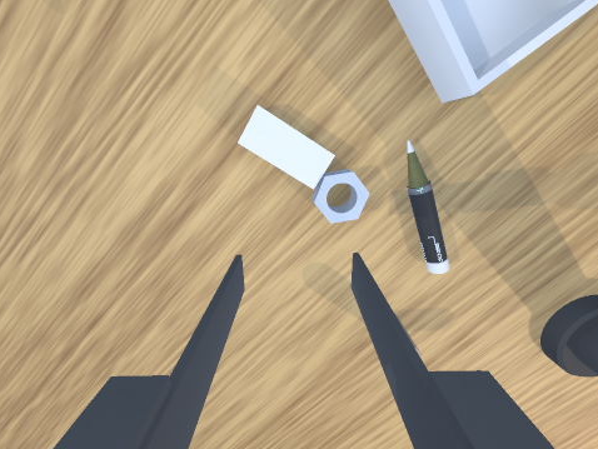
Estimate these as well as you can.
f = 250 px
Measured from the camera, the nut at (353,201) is 0.202 m away.
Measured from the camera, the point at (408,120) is 0.197 m away.
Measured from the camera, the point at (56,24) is 0.167 m away.
